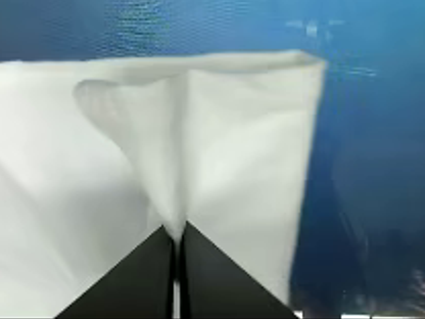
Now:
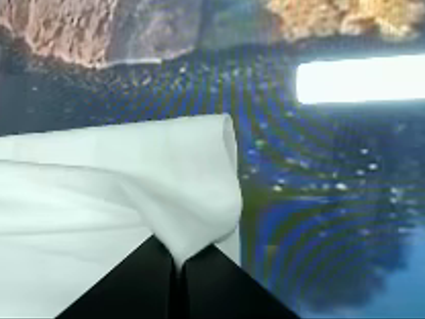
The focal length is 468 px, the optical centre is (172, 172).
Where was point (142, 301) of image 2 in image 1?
on the gripper
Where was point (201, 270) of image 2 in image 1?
on the gripper
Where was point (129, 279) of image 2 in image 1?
on the gripper
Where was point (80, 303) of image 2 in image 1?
on the gripper
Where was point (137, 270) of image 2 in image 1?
on the gripper
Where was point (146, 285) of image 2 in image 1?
on the gripper
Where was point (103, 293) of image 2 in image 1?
on the gripper
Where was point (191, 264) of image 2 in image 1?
on the gripper
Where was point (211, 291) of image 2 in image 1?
on the gripper
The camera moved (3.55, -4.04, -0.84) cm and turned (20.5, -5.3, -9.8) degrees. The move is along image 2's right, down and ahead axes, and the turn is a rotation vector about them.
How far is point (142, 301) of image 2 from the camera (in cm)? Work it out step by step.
In image 1: it moves with the camera, so can't triangulate
Depth ≈ 10.6 cm
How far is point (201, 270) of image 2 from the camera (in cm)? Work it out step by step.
In image 1: it moves with the camera, so can't triangulate
Depth ≈ 12.3 cm
